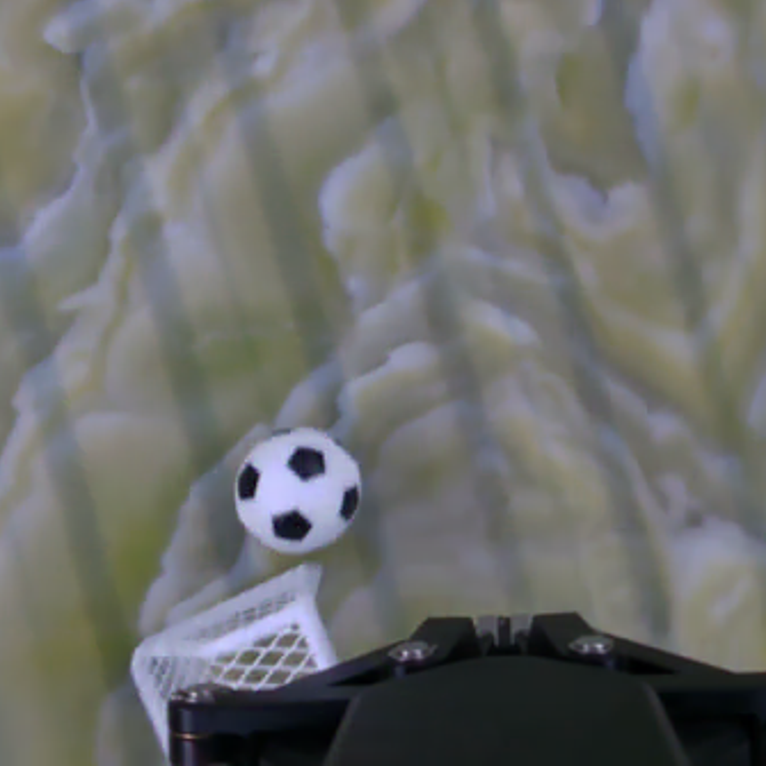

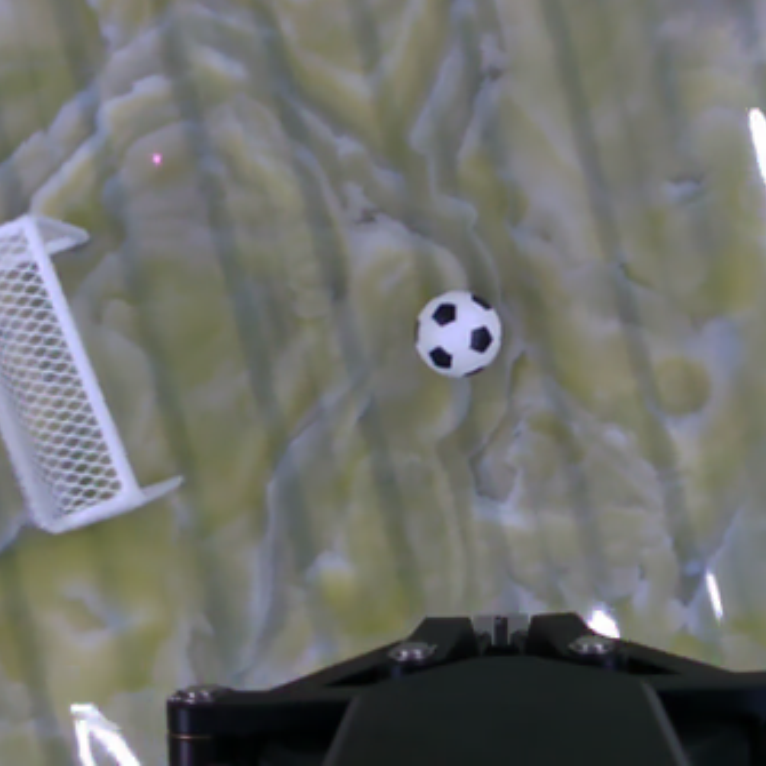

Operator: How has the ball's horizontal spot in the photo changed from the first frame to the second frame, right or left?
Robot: right
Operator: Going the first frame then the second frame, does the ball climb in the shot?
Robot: yes
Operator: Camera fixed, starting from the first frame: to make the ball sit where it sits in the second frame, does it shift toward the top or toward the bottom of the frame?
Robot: toward the top
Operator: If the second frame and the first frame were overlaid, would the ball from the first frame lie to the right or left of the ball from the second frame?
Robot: left
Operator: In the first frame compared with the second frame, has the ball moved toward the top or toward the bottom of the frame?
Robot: toward the bottom
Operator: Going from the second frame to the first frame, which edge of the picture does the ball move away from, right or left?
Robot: right
